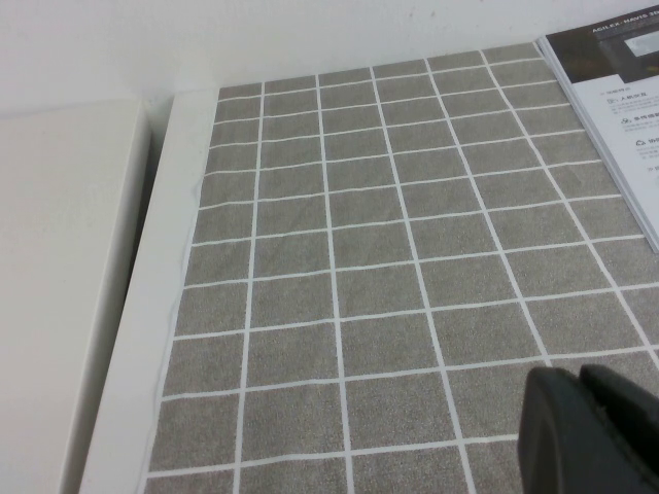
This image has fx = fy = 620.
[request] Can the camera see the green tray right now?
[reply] no
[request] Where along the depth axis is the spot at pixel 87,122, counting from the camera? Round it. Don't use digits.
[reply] twenty-one inches
